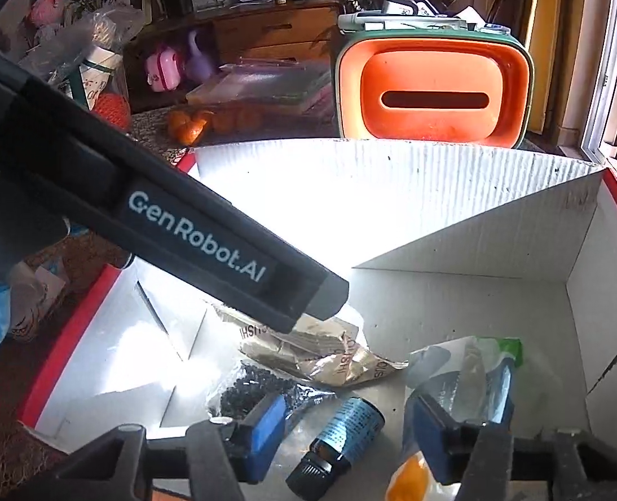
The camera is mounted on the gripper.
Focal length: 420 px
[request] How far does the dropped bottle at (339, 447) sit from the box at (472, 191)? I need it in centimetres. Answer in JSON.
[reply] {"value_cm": 17.6}
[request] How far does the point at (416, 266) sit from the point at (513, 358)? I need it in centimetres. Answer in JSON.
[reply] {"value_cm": 12.7}
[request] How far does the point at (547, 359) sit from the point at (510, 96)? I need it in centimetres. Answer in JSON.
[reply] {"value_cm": 25.3}
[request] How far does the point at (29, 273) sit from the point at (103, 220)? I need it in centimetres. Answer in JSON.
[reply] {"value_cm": 32.5}
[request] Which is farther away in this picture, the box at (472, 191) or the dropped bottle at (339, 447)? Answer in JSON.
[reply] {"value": "box"}
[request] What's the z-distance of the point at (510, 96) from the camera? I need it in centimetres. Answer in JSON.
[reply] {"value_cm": 35.3}
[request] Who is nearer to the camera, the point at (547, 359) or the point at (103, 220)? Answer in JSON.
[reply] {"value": "point at (103, 220)"}
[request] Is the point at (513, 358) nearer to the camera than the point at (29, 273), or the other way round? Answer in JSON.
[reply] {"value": "point at (513, 358)"}
